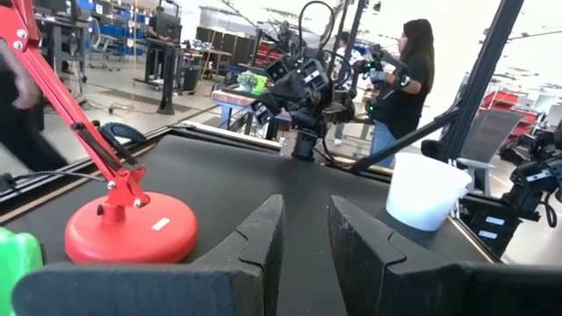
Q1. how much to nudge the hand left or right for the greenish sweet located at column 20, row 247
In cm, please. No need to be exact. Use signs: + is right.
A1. -13

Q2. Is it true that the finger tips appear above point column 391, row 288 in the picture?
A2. yes

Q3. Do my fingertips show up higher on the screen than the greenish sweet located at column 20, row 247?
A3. yes

